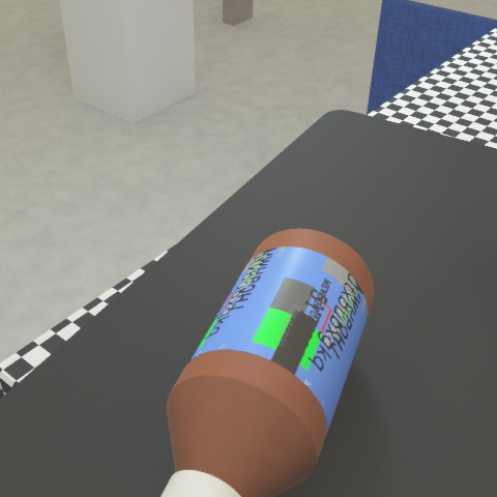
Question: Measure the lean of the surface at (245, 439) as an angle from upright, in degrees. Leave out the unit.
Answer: 51

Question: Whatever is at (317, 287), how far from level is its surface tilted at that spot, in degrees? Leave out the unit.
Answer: 21

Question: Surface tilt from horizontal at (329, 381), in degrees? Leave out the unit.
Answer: 63

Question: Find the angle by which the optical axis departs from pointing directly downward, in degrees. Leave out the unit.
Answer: 52

